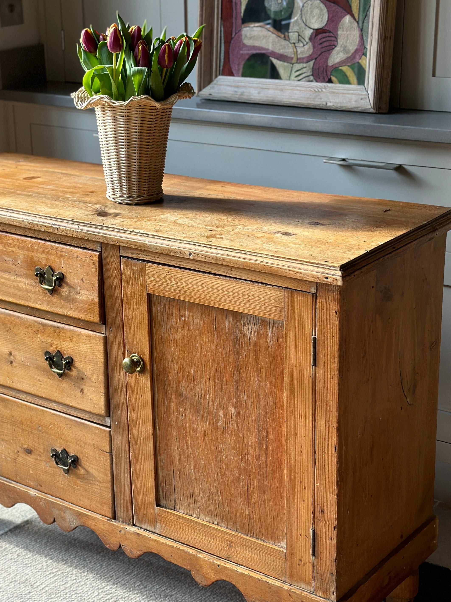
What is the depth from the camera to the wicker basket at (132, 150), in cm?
180.2
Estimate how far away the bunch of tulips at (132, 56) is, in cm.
175.0
